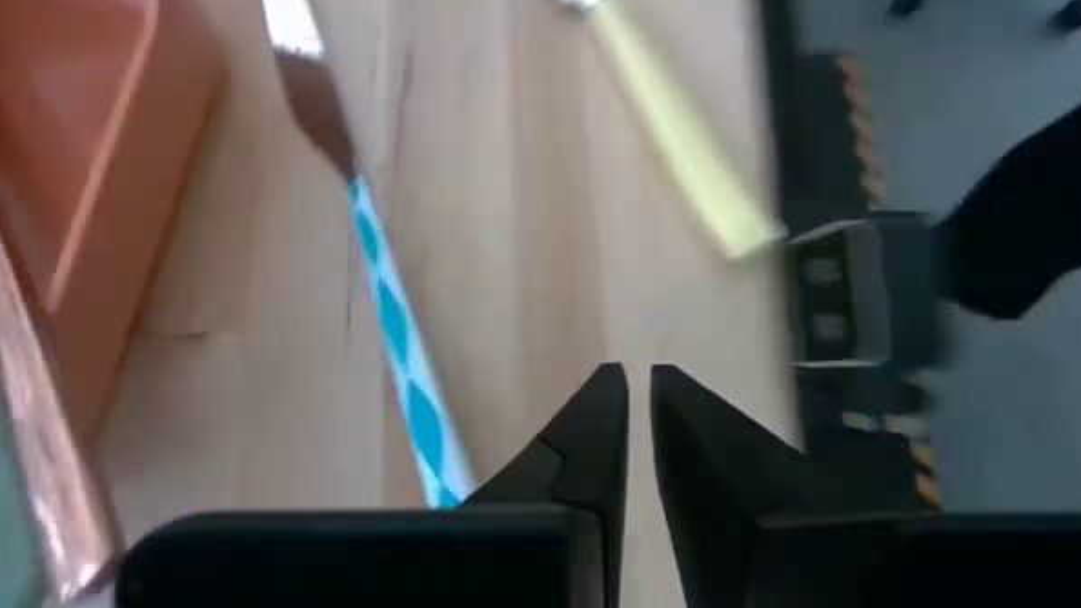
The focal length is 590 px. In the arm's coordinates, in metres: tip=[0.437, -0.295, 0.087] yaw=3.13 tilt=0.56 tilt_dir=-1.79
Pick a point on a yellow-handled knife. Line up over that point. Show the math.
Yellow-handled knife: pixel (745, 228)
Spot straight below the gripper: (594, 394)
Gap right in the image ≈ 0.044 m
Gap up in the image ≈ 0.049 m
Image right, in the arm's axes = (cos(yaw), sin(yaw)) = (cos(3.13), sin(3.13)) = (-1.000, 0.012)
Image up, in the arm's axes = (-sin(yaw), cos(yaw)) = (-0.012, -1.000)
Move = gap right × image right + gap up × image up = 0.044 × (-1.000, 0.012) + 0.049 × (-0.012, -1.000) = (-0.045, -0.048) m
Target = tip + move = (0.437, -0.295) + (-0.045, -0.048) = (0.392, -0.343) m
Distance to move = √((-0.045)² + (-0.048)²) = 0.066 m
Already lined up (within 0.02 m)? 0.066 ≥ 0.02, so no
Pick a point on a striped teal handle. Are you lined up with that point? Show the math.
Striped teal handle: pixel (441, 459)
Spot straight below the gripper: (594, 394)
Gap right in the image ≈ -0.042 m
Gap up in the image ≈ -0.018 m
Image right, in the arm's axes = (cos(yaw), sin(yaw)) = (cos(3.13), sin(3.13)) = (-1.000, 0.012)
Image up, in the arm's axes = (-sin(yaw), cos(yaw)) = (-0.012, -1.000)
Move = gap right × image right + gap up × image up = -0.042 × (-1.000, 0.012) + (-0.018) × (-0.012, -1.000) = (0.042, 0.017) m
Target = tip + move = (0.437, -0.295) + (0.042, 0.017) = (0.479, -0.278) m
Distance to move = √(0.042² + 0.017²) = 0.045 m
Lined up (within 0.02 m)? 0.045 ≥ 0.02, so no
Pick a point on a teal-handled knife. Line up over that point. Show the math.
Teal-handled knife: pixel (312, 91)
Spot straight below the gripper: (594, 394)
Gap right in the image ≈ -0.085 m
Gap up in the image ≈ 0.087 m
Image right, in the arm's axes = (cos(yaw), sin(yaw)) = (cos(3.13), sin(3.13)) = (-1.000, 0.012)
Image up, in the arm's axes = (-sin(yaw), cos(yaw)) = (-0.012, -1.000)
Move = gap right × image right + gap up × image up = -0.085 × (-1.000, 0.012) + 0.087 × (-0.012, -1.000) = (0.084, -0.088) m
Target = tip + move = (0.437, -0.295) + (0.084, -0.088) = (0.521, -0.383) m
Distance to move = √(0.084² + (-0.088)²) = 0.122 m
Already lined up (within 0.02 m)? 0.122 ≥ 0.02, so no
